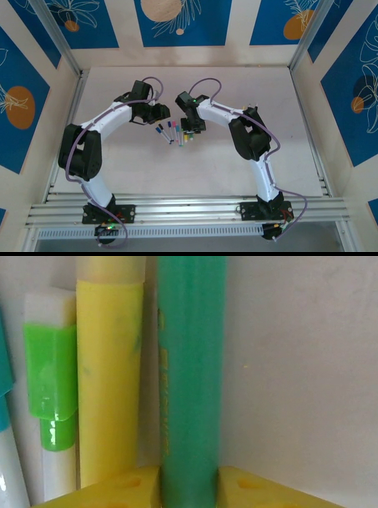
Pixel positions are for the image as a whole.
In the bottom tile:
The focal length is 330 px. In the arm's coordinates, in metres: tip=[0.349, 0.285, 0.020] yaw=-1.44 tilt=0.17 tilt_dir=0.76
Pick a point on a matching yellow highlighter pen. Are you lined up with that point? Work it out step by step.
Matching yellow highlighter pen: at (112, 373)
Where the gripper would land: (190, 481)
Error right in the image ~ -0.017 m
Error up in the image ~ 0.037 m
Image right, in the arm's axes = (cos(yaw), sin(yaw)) = (cos(-1.44), sin(-1.44)) = (0.130, -0.991)
Image up, in the arm's axes = (-sin(yaw), cos(yaw)) = (0.991, 0.130)
Move = error right * image right + error up * image up = -0.017 * (0.130, -0.991) + 0.037 * (0.991, 0.130) = (0.034, 0.022) m
Target = tip + move = (0.349, 0.285) + (0.034, 0.022) = (0.383, 0.307) m
Distance to move = sqrt(0.034**2 + 0.022**2) = 0.040 m
Lined up (within 0.02 m)? 0.040 >= 0.02, so no
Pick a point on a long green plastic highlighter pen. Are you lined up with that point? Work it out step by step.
Long green plastic highlighter pen: at (191, 331)
Where the gripper would land: (190, 481)
Error right in the image ~ 0.001 m
Error up in the image ~ 0.046 m
Image right, in the arm's axes = (cos(yaw), sin(yaw)) = (cos(-1.44), sin(-1.44)) = (0.130, -0.991)
Image up, in the arm's axes = (-sin(yaw), cos(yaw)) = (0.991, 0.130)
Move = error right * image right + error up * image up = 0.001 * (0.130, -0.991) + 0.046 * (0.991, 0.130) = (0.046, 0.005) m
Target = tip + move = (0.349, 0.285) + (0.046, 0.005) = (0.395, 0.290) m
Distance to move = sqrt(0.046**2 + 0.005**2) = 0.046 m
Lined up (within 0.02 m)? 0.046 >= 0.02, so no
